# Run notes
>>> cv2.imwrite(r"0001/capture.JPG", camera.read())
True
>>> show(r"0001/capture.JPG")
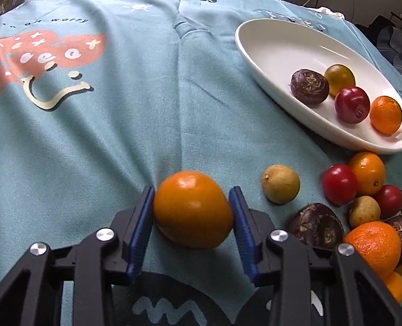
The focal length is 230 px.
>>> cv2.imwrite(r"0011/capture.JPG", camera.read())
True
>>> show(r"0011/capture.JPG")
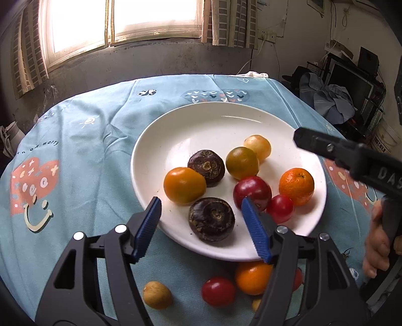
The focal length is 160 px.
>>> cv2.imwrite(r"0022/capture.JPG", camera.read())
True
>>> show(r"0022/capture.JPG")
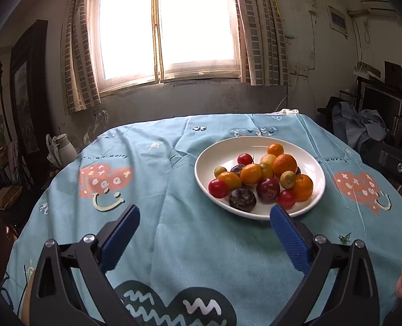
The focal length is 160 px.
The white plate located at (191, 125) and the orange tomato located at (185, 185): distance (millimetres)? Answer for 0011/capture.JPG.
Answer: Straight line: 132 mm.
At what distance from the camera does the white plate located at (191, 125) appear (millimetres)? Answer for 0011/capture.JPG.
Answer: Somewhere near 247 mm.
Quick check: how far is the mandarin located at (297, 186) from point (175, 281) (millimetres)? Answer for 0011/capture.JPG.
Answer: It comes to 155 mm.
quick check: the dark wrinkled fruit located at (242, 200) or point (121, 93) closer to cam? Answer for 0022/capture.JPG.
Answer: The dark wrinkled fruit located at (242, 200), I think.
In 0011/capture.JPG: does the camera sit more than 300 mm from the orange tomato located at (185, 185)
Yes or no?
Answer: No
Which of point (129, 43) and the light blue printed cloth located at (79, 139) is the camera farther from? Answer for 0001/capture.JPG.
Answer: It would be point (129, 43).
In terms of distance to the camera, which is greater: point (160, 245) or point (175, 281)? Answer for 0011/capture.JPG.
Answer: It would be point (160, 245).
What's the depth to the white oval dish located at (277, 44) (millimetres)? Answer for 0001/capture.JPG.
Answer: Maybe 277 mm.
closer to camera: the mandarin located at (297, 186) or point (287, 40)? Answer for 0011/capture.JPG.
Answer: It's the mandarin located at (297, 186).
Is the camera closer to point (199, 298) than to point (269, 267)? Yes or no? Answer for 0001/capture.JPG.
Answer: No
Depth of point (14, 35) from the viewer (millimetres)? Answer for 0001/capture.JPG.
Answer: 192 mm, roughly.
